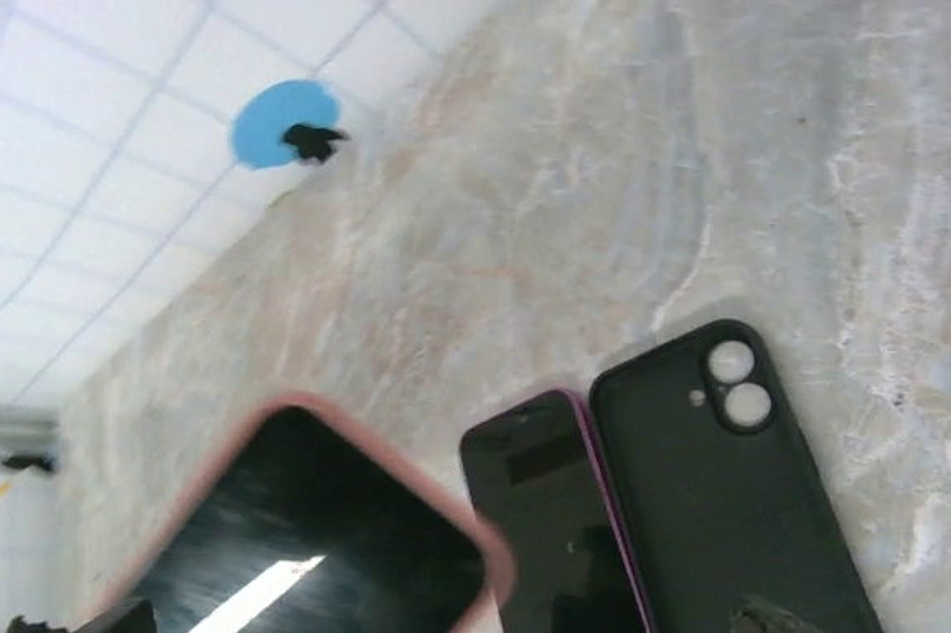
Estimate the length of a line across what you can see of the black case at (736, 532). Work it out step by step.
Physical size ≈ 7.4 cm
Opposite edges: (639, 573), (826, 495)
Size in the image = √((826 − 639)² + (573 − 495)²) = 203 px
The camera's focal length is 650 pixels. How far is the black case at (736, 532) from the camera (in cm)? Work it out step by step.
Distance from the camera = focal length × physical size / size in the image = 650 × 7.4 / 203 = 23.7 cm
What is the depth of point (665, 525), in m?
0.253
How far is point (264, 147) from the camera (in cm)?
45.5
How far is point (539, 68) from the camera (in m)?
0.330
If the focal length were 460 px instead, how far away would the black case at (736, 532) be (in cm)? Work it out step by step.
Distance from the camera = focal length × physical size / size in the image = 460 × 7.4 / 203 = 16.8 cm
